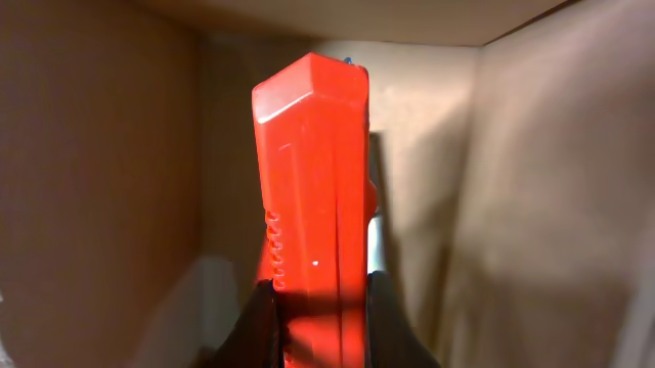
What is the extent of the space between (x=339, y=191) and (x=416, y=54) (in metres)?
0.10

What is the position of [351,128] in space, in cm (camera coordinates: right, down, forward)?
(0.6, -1.2, 7.6)

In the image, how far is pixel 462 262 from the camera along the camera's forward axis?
0.17 metres

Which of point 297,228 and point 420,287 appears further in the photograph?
point 420,287

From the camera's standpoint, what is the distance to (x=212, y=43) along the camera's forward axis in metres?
0.16

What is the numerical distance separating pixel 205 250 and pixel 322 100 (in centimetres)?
14.1

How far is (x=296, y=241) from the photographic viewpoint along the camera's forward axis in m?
0.08

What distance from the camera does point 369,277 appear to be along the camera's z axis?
3.50 inches

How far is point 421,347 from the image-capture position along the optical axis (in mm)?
58

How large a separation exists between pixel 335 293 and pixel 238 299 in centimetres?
11.7

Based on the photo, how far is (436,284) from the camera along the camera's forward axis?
0.566 feet

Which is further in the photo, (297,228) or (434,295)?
(434,295)

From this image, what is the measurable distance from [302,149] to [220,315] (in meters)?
0.15

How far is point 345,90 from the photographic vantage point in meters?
0.07

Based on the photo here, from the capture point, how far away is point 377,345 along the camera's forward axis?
0.204 feet

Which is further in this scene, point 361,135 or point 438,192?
point 438,192

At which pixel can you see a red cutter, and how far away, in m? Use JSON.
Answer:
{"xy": [312, 184], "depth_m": 0.079}

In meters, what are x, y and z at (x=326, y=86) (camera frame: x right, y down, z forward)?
(0.001, -0.021, 0.072)
